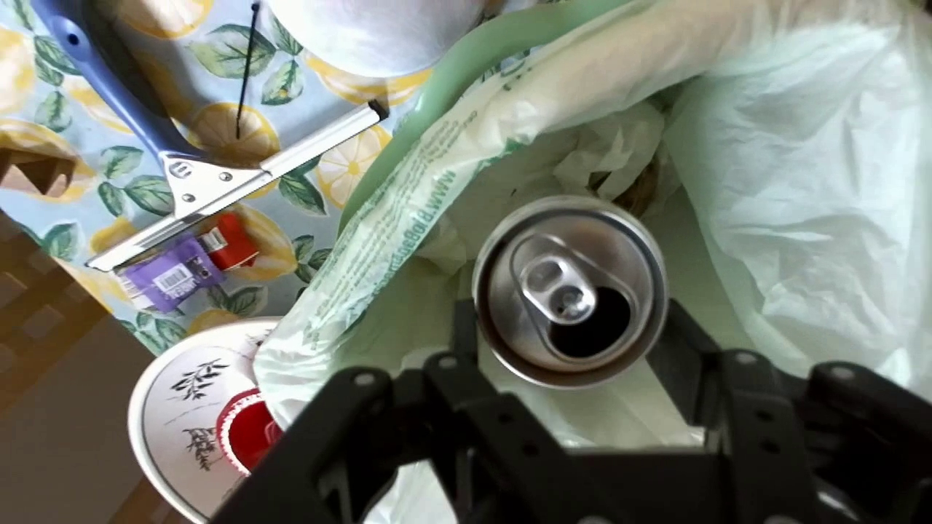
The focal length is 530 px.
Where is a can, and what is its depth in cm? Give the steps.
Location: (571, 292)
Edges: (550, 197), (591, 386)
Size in pixels = √((591 − 550)² + (386 − 197)²) = 193 px
Real size ≈ 5.7 cm
Distance = focal length × real size / size in pixels = 530 × 5.7 / 193 = 15.7 cm
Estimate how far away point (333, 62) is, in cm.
36.1
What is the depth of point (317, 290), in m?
0.23
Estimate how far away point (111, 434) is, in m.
0.64
